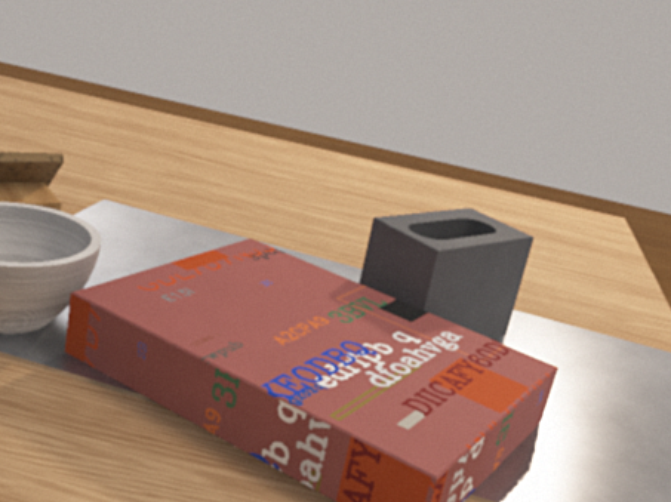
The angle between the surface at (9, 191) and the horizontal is 0°.
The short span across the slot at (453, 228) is 25 mm.
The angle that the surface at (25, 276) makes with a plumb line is 6°.
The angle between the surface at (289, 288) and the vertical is 90°.
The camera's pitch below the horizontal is 20°.
